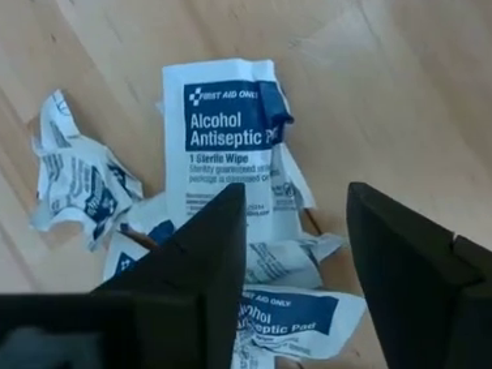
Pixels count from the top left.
For the alcohol pad packet located at (89, 188) to come early in a sideways sweep across the picture, which side should the sweep start on, left or right?
left
Mirror the photo across its vertical centre line. From the alcohol wipe packet located at (298, 322), which way is the alcohol pad packet located at (89, 188) now, left or right?
right
